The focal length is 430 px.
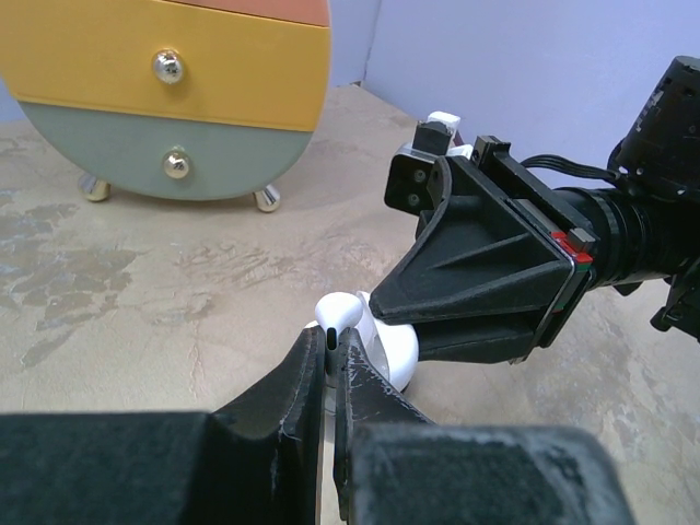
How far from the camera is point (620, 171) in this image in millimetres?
229

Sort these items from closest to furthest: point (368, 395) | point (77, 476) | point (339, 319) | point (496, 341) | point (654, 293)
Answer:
point (77, 476) → point (368, 395) → point (339, 319) → point (496, 341) → point (654, 293)

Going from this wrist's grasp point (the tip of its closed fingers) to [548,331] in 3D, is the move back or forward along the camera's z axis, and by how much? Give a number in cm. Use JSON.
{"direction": "forward", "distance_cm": 4.7}

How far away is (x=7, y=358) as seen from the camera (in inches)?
10.10

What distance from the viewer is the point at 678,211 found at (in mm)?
229

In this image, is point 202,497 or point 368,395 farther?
point 368,395

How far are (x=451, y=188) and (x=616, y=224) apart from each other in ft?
0.28

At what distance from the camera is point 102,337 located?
280mm

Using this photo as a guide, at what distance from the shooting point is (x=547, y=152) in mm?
585

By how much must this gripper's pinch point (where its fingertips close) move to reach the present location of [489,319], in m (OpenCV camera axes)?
(0.068, -0.001, 0.040)

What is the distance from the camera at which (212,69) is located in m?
0.31

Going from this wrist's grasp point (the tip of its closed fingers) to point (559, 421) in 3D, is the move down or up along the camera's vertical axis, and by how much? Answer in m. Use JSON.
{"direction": "down", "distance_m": 0.086}

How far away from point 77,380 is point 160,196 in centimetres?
17.6

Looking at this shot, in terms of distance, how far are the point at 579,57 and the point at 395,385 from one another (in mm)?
548

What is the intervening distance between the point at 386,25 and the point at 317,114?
1.572 ft

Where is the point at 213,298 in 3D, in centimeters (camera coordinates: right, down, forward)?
(-10.8, 2.4, 32.5)

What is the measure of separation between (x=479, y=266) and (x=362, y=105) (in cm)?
57.4

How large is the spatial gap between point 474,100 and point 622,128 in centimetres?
21.4

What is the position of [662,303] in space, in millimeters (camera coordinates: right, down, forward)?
(317, 38, 435)

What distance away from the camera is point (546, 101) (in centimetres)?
56.5

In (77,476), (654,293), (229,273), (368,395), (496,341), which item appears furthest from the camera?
(654,293)

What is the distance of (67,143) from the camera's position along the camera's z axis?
1.072ft

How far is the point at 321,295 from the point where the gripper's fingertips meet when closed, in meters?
0.20

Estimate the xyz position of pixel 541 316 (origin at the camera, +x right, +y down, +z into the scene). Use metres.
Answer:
(0.081, 0.022, 0.184)

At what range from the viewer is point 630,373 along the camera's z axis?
0.35m

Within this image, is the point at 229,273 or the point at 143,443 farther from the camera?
the point at 229,273

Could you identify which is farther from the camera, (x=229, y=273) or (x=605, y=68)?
(x=605, y=68)
